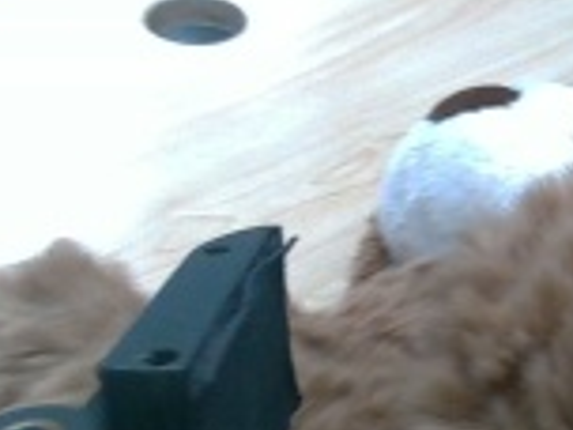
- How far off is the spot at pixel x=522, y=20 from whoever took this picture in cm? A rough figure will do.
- 45 cm
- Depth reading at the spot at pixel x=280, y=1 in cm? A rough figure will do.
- 45 cm
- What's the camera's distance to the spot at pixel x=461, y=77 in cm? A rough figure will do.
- 41 cm
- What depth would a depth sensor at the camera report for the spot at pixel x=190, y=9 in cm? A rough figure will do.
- 44 cm
